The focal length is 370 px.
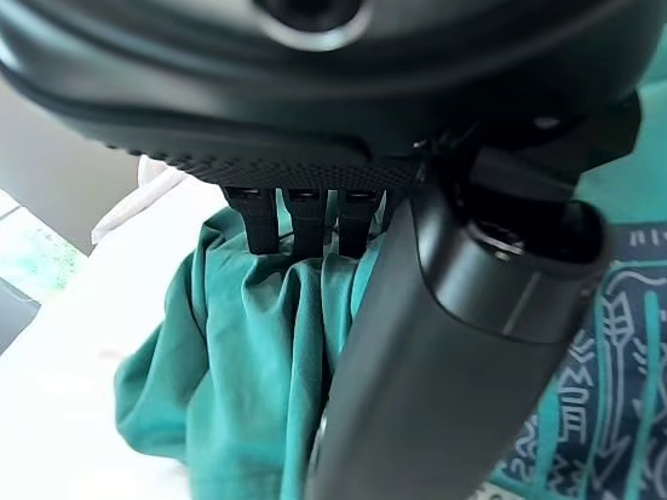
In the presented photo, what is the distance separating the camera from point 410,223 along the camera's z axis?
6.0cm

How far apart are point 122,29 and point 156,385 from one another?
136mm

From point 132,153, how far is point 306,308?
0.201ft

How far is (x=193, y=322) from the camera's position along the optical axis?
15.8 cm

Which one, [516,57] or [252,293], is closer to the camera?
[516,57]

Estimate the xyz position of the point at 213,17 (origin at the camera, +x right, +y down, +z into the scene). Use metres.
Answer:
(-0.015, -0.029, 0.047)

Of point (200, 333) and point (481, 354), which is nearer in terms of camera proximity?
point (481, 354)

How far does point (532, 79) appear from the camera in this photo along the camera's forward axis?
4.8cm

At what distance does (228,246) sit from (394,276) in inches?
4.69

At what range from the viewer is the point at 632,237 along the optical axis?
0.322 ft

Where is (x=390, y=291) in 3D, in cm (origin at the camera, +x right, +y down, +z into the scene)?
(1.0, 0.7, 6.3)

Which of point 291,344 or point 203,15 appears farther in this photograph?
point 291,344

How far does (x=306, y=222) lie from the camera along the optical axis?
0.135 metres

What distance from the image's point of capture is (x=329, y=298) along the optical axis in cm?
10.9

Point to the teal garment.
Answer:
(243, 368)

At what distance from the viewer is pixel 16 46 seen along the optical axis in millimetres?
50

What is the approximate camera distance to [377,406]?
2.55 inches

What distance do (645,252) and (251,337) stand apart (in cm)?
11.9
